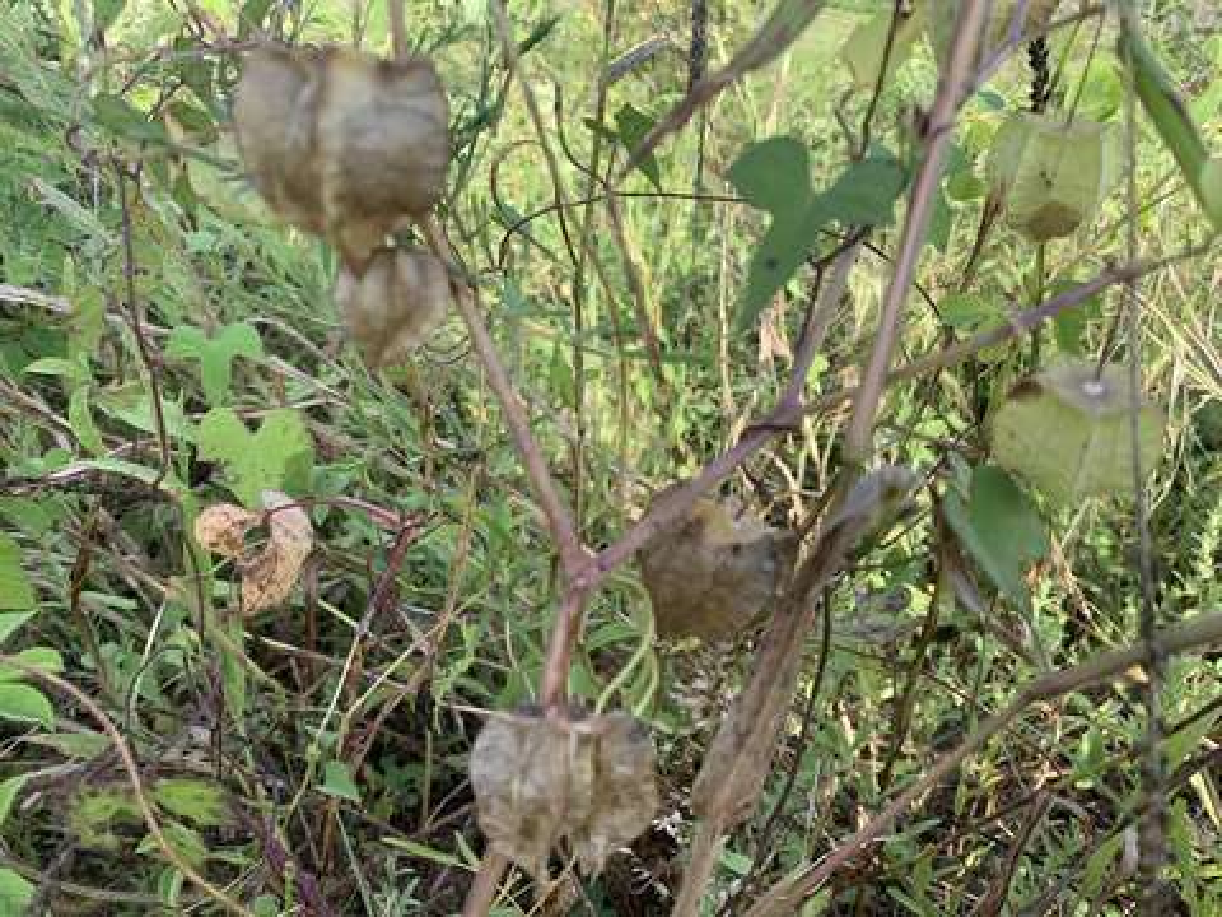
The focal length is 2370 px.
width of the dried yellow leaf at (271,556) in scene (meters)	0.020
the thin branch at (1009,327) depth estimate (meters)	0.387
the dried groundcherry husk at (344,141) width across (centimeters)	3.5
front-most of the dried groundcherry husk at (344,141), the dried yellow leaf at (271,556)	dried groundcherry husk
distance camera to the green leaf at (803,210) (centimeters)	37.8
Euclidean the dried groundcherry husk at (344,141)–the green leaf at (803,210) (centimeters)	7.4
